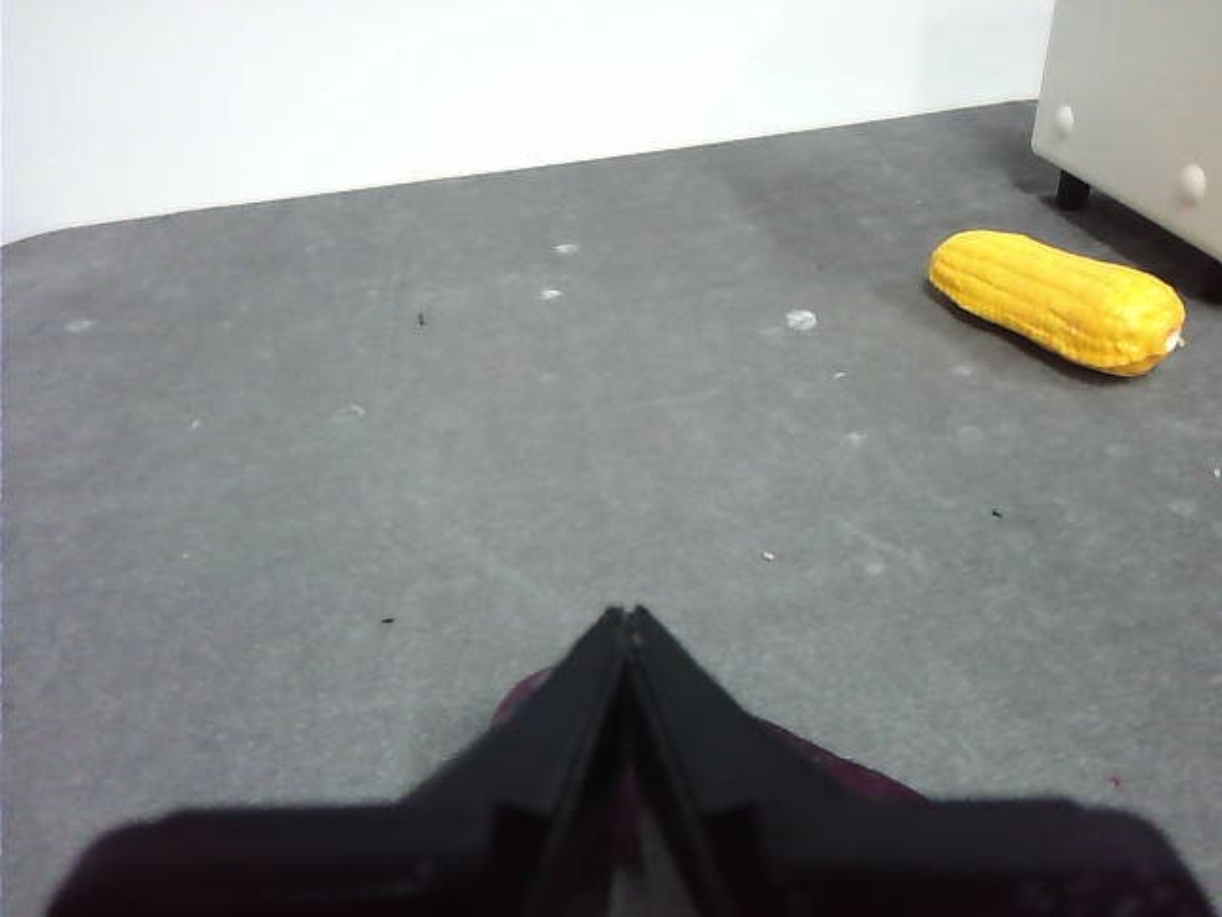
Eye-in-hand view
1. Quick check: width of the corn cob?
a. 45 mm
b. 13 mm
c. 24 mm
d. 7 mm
a.
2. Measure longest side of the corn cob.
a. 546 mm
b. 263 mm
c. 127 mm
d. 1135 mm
c.
